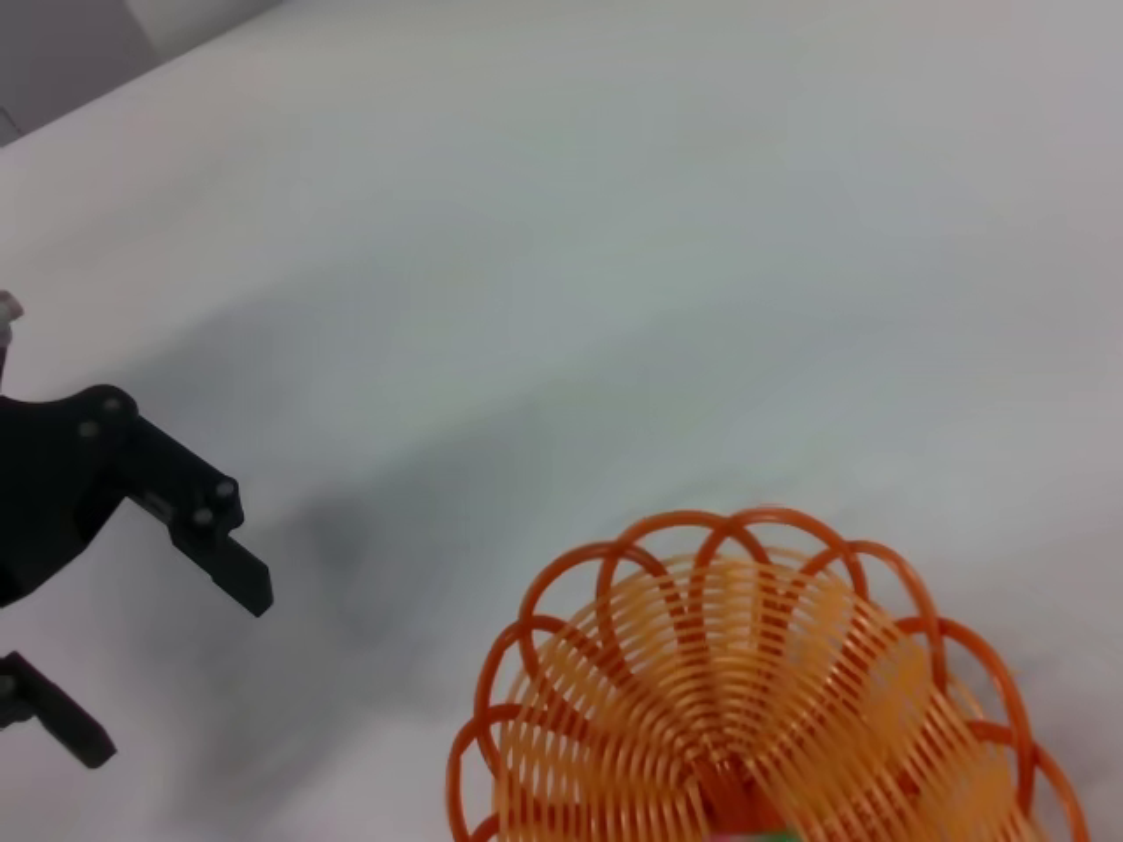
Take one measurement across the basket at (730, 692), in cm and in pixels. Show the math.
Real size ≈ 12.1 cm
Edges: (481, 674), (1009, 674)
Apparent size = 1009 - 481 = 528 px
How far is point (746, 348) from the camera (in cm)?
36.9
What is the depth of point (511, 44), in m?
0.557
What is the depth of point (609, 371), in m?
0.381
